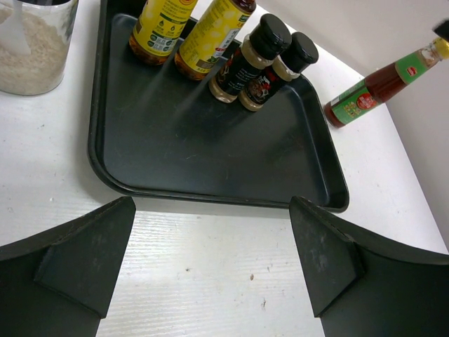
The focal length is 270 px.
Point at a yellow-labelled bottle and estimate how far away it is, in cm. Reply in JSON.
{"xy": [161, 22], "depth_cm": 25.4}
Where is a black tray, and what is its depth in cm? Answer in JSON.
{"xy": [164, 140], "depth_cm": 27.0}
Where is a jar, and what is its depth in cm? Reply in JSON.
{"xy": [36, 27], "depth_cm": 16.5}
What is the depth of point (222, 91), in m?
0.330
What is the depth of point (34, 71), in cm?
19.5
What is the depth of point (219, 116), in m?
0.330
